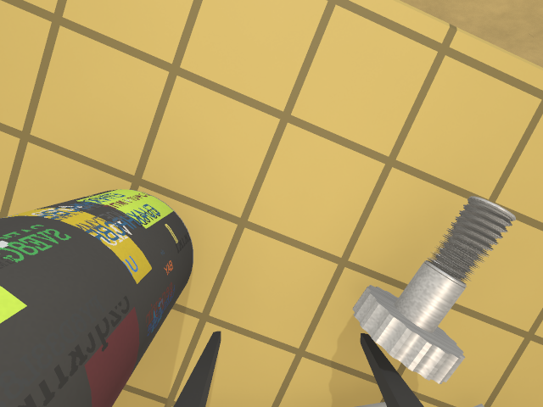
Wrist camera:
The distance from the camera to pixel (x=319, y=175) exceeds that to pixel (x=418, y=368) by 2.6 centimetres.
The estimated depth of the bolt at (x=433, y=295) from the camera is 10.8 centimetres.
The scene depth at pixel (x=197, y=141) is 12.3 centimetres.
Pixel (x=212, y=113) has a depth from the camera of 12.2 centimetres.
Taking depth into account, the bolt at (x=433, y=295) and pixel (x=212, y=113) are 10.5 centimetres apart.
The distance from the camera to pixel (x=211, y=155) is 12.4 centimetres.
The camera sees pixel (x=247, y=330) at a depth of 13.8 centimetres.
